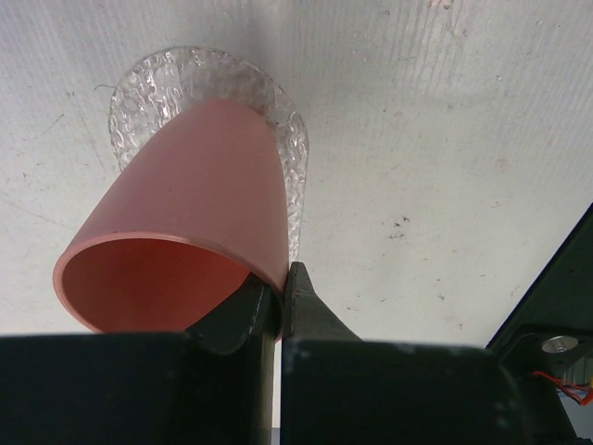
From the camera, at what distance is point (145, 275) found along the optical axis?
0.523 feet

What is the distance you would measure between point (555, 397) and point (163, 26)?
0.450m

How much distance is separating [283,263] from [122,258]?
7.2cm

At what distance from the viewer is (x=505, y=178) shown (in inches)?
8.68

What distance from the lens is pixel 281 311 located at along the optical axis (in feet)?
0.296

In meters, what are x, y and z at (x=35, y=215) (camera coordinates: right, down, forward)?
(-0.193, -0.008, 0.269)

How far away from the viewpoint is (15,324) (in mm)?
388

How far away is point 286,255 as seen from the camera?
13.2 cm

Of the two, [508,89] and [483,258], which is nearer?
[508,89]

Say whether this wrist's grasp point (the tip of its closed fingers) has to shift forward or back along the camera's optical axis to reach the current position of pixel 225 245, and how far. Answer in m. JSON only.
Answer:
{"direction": "back", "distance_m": 0.047}

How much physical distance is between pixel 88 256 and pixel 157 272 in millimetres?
42

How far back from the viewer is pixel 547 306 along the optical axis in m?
0.306

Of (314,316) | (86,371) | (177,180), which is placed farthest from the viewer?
(177,180)

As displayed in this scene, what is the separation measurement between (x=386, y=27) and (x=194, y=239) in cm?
13.7

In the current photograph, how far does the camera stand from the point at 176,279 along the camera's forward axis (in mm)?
169

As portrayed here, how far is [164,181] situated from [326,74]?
10.8 centimetres

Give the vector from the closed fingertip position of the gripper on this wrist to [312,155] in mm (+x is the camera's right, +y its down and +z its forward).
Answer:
(16, -60, 69)

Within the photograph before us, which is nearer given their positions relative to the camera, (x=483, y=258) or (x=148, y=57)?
(x=148, y=57)

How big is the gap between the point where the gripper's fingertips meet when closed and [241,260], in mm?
47

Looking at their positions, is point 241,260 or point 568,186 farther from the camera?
point 568,186

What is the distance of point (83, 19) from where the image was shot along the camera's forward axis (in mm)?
173

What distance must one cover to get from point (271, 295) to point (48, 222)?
24.9 centimetres

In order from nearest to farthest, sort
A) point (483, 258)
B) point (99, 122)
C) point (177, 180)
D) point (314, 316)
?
point (314, 316) → point (177, 180) → point (99, 122) → point (483, 258)

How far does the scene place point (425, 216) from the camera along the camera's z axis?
246mm

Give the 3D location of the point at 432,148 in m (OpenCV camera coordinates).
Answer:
(0.080, -0.045, 0.210)

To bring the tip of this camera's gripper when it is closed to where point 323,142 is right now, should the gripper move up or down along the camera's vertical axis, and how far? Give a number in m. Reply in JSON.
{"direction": "up", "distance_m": 0.066}

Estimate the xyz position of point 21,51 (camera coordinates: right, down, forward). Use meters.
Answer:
(-0.140, -0.090, 0.185)
